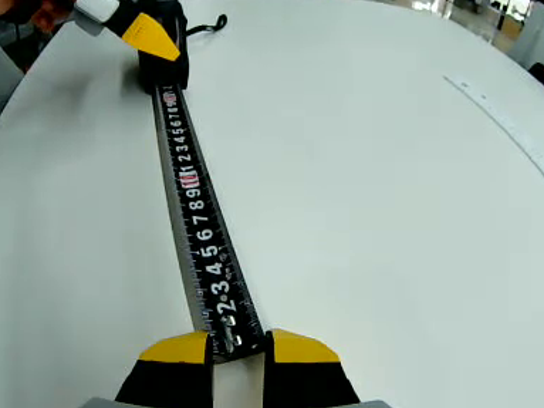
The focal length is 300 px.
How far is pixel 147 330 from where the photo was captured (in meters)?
0.121

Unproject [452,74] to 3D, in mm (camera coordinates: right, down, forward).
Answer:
(286, -191, 374)

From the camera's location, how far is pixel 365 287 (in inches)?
5.91

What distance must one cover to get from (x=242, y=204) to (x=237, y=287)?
6.0cm

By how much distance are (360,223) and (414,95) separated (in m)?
0.207

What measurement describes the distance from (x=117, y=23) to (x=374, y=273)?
0.231 m

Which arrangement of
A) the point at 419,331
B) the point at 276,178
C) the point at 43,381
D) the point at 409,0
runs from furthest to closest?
the point at 409,0 > the point at 276,178 > the point at 419,331 > the point at 43,381

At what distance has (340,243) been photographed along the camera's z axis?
166 mm

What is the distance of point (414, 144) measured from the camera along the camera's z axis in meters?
0.236

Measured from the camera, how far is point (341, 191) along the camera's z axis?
19.1 centimetres

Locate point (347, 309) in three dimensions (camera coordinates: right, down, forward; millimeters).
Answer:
(38, 53, 142)

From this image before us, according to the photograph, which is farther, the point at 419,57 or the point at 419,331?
the point at 419,57

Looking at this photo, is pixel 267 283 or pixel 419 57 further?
pixel 419 57

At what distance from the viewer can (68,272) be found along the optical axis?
13.0 cm

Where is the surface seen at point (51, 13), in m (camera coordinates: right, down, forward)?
(-0.193, -0.169, 0.173)

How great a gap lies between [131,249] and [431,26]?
80.2 centimetres

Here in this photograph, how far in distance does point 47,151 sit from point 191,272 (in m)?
0.159

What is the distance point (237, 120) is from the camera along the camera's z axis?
0.225 meters

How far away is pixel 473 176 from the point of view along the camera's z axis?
22.2 centimetres

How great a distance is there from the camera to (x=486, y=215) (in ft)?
0.640

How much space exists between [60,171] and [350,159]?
0.680 feet

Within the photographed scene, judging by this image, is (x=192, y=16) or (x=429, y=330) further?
(x=192, y=16)

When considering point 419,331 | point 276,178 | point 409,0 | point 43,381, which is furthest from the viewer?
point 409,0
